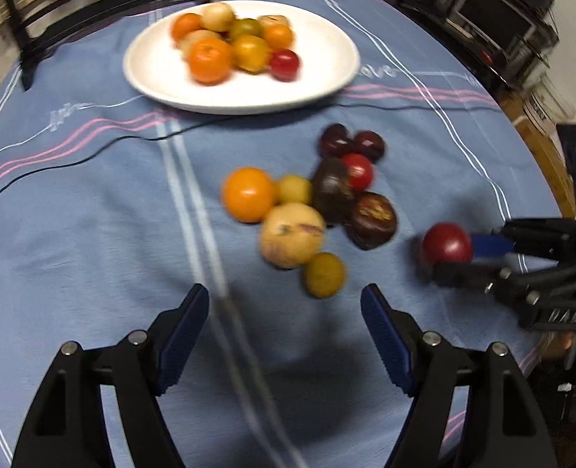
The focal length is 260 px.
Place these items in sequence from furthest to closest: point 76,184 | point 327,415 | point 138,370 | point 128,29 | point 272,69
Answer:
point 128,29, point 272,69, point 76,184, point 327,415, point 138,370

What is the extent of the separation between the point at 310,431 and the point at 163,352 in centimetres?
12.1

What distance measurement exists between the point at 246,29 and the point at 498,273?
1.017ft

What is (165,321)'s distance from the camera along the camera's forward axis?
83 millimetres

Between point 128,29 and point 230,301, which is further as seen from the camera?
point 128,29

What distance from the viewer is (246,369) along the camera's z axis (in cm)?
14.1

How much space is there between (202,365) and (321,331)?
79 mm

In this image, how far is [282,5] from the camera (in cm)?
25.3

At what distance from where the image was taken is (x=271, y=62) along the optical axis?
0.674 ft

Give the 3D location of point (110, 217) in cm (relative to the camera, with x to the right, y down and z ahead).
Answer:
(-13.1, -1.0, 15.7)

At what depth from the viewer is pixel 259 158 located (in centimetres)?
19.6

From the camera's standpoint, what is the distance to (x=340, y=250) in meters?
0.18

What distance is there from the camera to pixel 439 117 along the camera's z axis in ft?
0.83

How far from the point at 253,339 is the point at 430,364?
0.11m

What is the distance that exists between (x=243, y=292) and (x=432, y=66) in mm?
417

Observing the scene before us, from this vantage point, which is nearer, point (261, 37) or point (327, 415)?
point (327, 415)

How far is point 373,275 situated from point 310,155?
108 millimetres

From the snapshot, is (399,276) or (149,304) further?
(399,276)

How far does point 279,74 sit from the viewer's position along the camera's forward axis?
211 millimetres

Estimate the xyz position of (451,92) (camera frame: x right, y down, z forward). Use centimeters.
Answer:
(24.4, -20.4, 27.8)

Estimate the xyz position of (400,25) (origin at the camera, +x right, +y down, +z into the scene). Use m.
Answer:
(0.218, -0.392, 0.332)

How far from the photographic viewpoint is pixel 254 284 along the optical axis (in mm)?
162

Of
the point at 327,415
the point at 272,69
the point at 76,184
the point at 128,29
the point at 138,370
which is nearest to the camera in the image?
the point at 138,370
